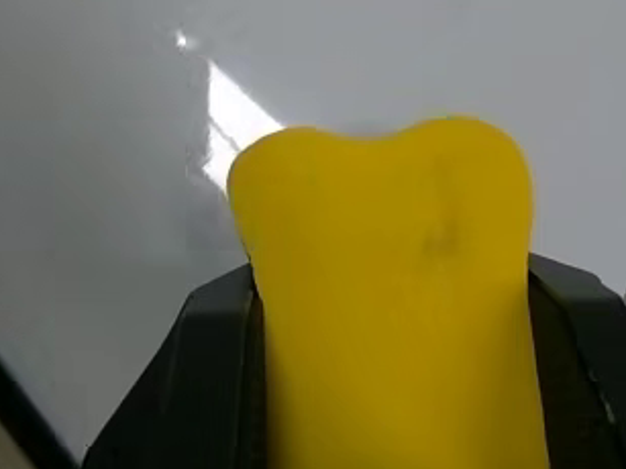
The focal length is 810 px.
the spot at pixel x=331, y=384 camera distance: 8.3 centimetres
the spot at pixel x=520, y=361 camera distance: 8.5 centimetres
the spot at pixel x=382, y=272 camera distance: 8.9 centimetres
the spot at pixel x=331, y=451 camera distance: 8.1 centimetres
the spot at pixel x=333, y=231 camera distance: 9.0 centimetres
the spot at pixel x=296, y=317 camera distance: 8.6 centimetres
